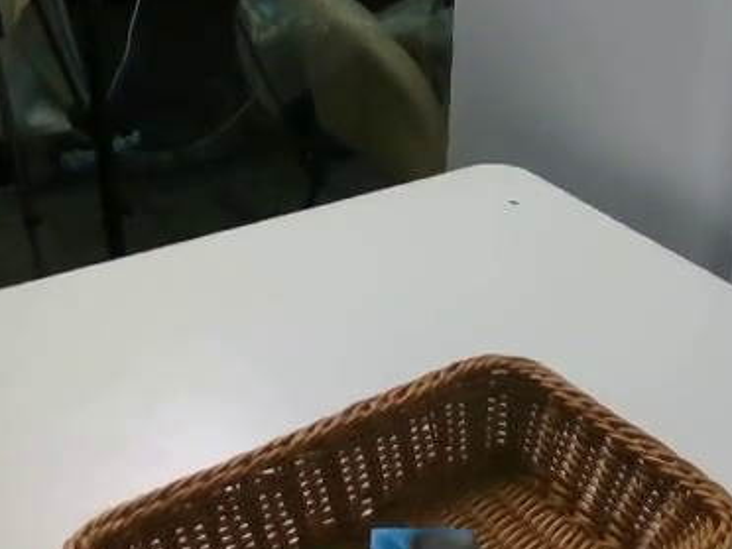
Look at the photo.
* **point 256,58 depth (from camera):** 2.62 meters.
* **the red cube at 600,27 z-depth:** Not visible.
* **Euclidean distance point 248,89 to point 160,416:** 2.08 meters.
